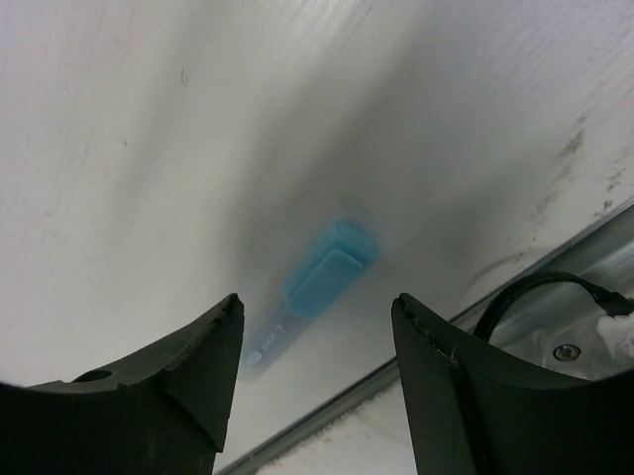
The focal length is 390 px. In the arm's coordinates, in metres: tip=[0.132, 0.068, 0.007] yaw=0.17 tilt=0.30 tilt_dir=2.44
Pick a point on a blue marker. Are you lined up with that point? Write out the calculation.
Blue marker: at (314, 283)
Where the gripper would land: (321, 285)
Offset right in the picture ≈ -0.003 m
Offset up in the picture ≈ 0.001 m
Picture right, in the arm's axes = (cos(yaw), sin(yaw)) = (cos(0.17), sin(0.17)) = (0.986, 0.169)
Picture up, in the arm's axes = (-sin(yaw), cos(yaw)) = (-0.169, 0.986)
Move = offset right * picture right + offset up * picture up = -0.003 * (0.986, 0.169) + 0.001 * (-0.169, 0.986) = (-0.003, 0.000) m
New position = tip + move = (0.132, 0.068) + (-0.003, 0.000) = (0.129, 0.068) m
Distance to move = sqrt((-0.003)^2 + 0.000^2) = 0.003 m
Lined up (within 0.02 m)? 0.003 < 0.02, so yes
